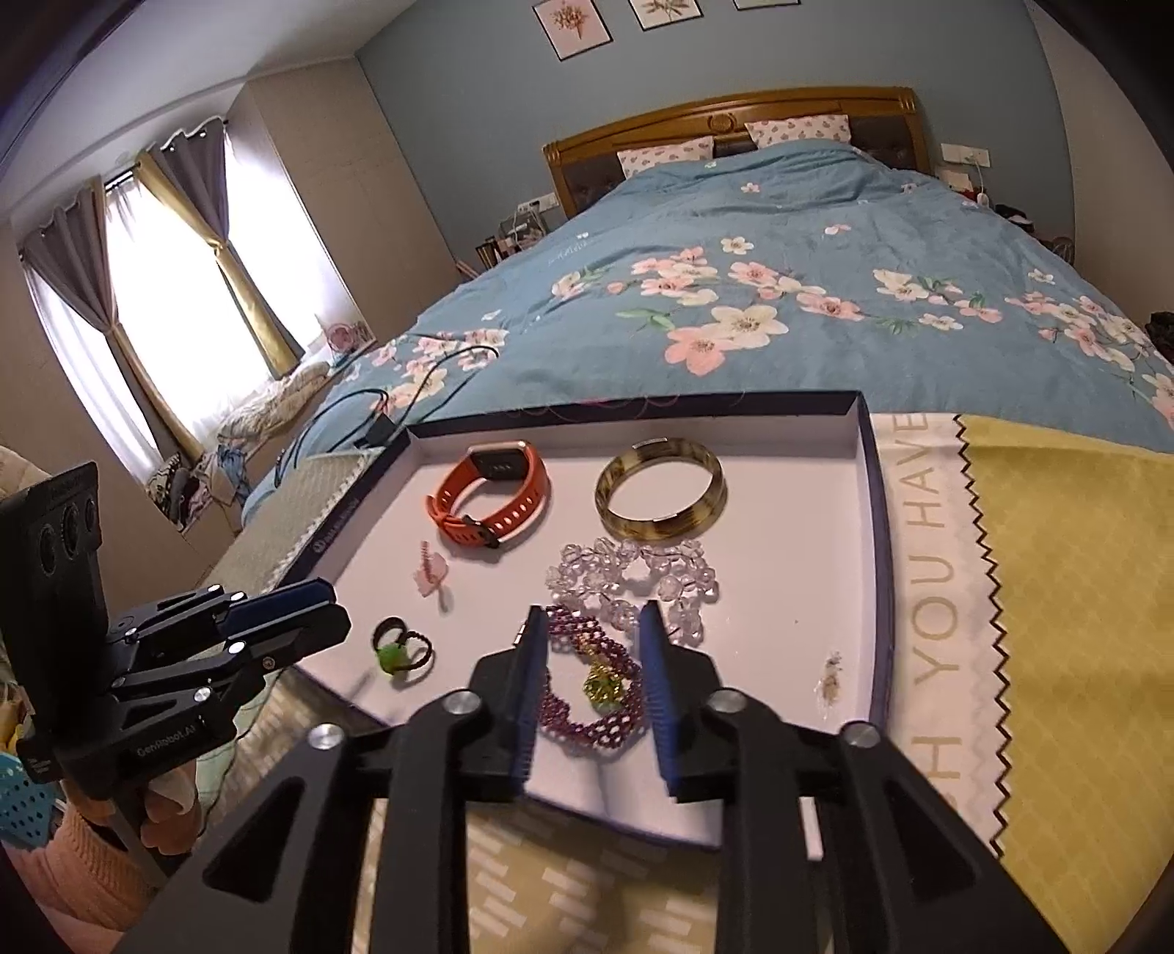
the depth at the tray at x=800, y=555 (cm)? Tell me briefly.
I'd estimate 16.5 cm.
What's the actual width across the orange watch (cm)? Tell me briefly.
roughly 6.6 cm
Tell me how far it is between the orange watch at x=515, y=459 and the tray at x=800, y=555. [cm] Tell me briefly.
Estimated: 15.6 cm.
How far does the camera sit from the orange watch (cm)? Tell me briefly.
It's about 24.6 cm away.
